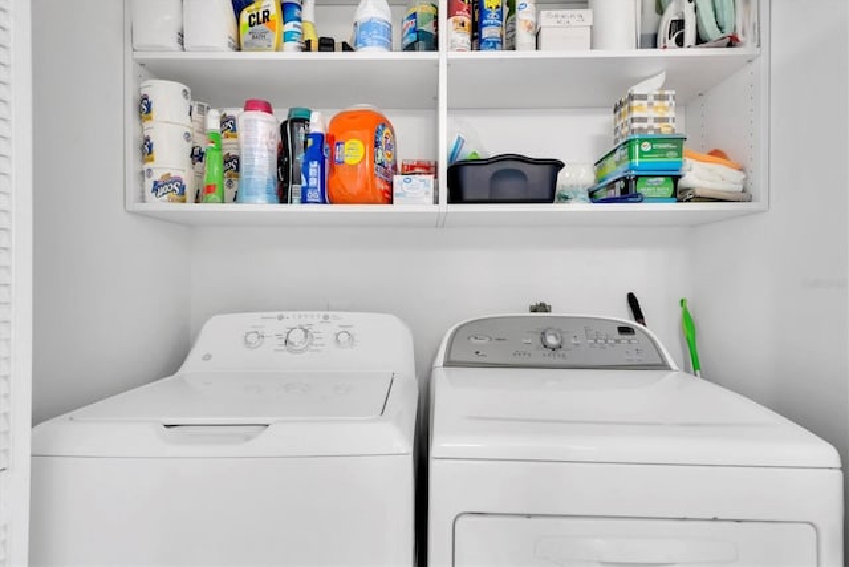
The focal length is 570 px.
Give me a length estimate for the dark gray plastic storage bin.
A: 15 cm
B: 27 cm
B: 27 cm
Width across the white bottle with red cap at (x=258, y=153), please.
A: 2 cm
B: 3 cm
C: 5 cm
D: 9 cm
D: 9 cm
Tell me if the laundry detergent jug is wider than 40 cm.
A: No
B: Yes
A: No
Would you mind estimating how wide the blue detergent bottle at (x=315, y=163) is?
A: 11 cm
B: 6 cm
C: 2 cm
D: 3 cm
B: 6 cm
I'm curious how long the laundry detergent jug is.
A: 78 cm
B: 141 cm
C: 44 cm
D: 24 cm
D: 24 cm
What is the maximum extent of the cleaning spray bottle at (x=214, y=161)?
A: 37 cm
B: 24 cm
B: 24 cm
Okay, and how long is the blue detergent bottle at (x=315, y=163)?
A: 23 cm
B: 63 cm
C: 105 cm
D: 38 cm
A: 23 cm
